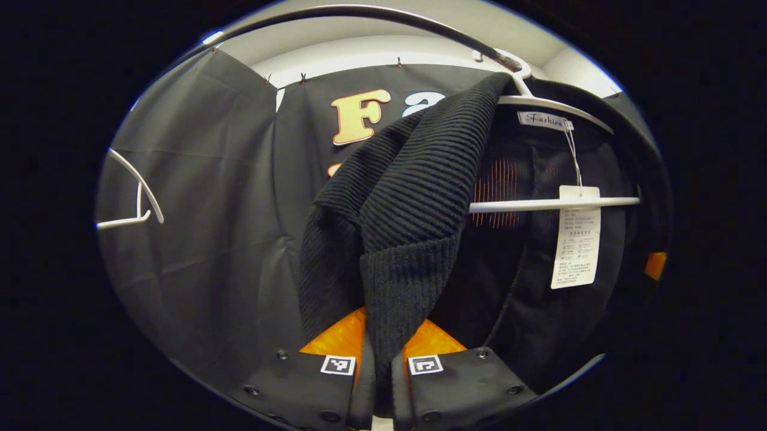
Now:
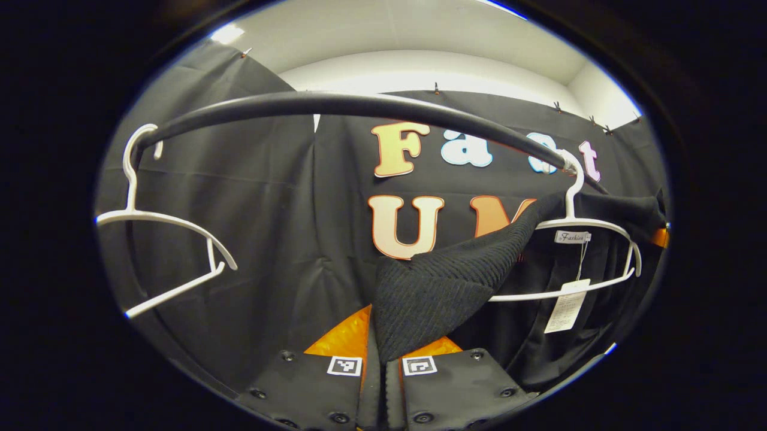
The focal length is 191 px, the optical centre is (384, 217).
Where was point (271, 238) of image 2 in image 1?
[226, 215]
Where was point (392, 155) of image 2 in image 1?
[352, 123]
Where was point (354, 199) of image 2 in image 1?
[314, 173]
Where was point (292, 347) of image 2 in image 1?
[261, 337]
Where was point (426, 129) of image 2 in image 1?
[387, 97]
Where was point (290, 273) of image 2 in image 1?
[249, 254]
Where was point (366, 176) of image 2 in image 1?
[326, 147]
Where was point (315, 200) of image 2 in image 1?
[275, 178]
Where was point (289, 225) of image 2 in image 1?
[246, 203]
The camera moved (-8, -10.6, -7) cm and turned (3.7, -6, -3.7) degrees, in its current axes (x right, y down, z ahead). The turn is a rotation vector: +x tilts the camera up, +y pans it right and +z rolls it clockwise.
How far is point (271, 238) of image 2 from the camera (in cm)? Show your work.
In image 1: (226, 215)
Lens distortion: too large to triangulate
Depth ≈ 67.8 cm
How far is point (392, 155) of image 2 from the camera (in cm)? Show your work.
In image 1: (352, 123)
Lens distortion: too large to triangulate
Depth ≈ 93.5 cm
